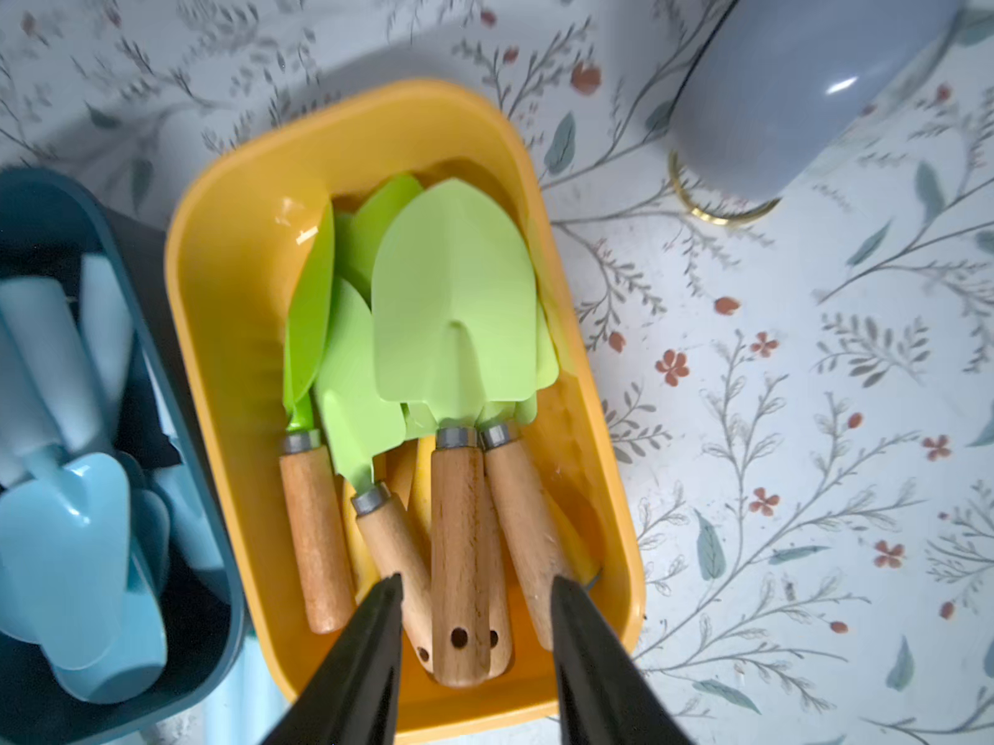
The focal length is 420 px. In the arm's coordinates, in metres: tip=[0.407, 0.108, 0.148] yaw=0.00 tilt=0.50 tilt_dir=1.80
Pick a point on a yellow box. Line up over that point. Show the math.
Yellow box: pixel (225, 291)
Going straight down, the gripper lands at: (506, 499)
Offset right in the picture ≈ -0.133 m
Offset up in the picture ≈ 0.083 m
Picture right, in the arm's axes = (cos(yaw), sin(yaw)) = (cos(0.00), sin(0.00)) = (1.000, 0.000)
Picture up, in the arm's axes = (-sin(yaw), cos(yaw)) = (0.000, 1.000)
Move = offset right × picture right + offset up × picture up = -0.133 × (1.000, 0.000) + 0.083 × (0.000, 1.000) = (-0.133, 0.083) m
Goal = tip + move = (0.407, 0.108) + (-0.133, 0.083) = (0.274, 0.191) m
Length of the move = √((-0.133)² + 0.083²) = 0.157 m
Already lined up (within 0.02 m)? 0.157 ≥ 0.02, so no
